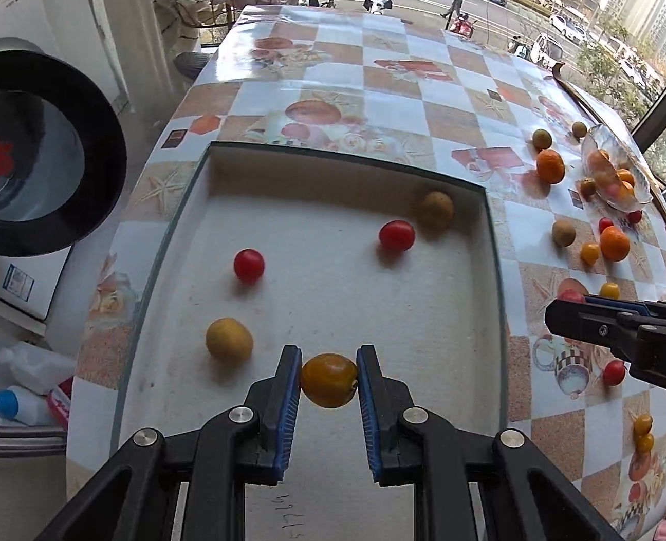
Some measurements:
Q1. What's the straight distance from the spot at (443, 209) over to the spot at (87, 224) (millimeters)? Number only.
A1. 663

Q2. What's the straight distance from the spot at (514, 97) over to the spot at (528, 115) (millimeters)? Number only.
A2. 39

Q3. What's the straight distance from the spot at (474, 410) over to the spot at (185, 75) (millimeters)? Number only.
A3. 1051

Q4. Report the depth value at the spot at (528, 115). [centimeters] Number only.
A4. 33.4

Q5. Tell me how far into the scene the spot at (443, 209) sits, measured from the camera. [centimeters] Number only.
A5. 21.4

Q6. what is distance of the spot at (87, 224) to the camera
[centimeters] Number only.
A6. 51.0

